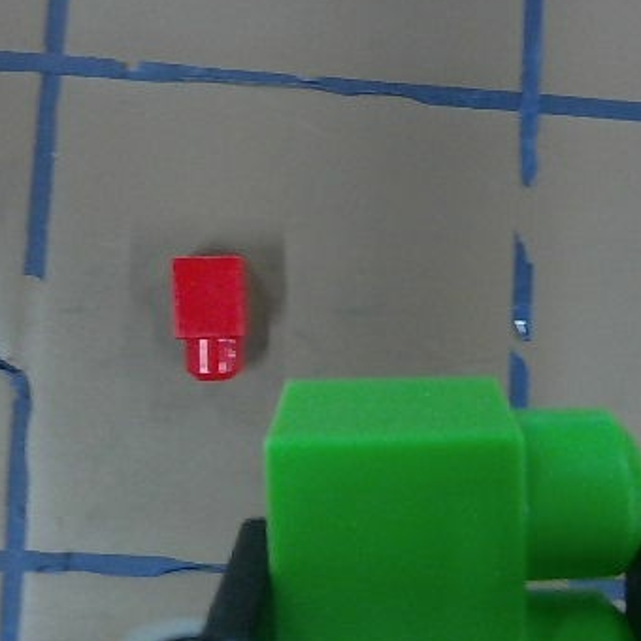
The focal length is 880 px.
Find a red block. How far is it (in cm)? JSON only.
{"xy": [208, 281], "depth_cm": 39.6}
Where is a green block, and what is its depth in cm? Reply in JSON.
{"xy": [417, 500], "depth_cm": 13.0}
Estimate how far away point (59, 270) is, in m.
0.424
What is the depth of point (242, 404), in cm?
42.6
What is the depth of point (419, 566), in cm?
13.1
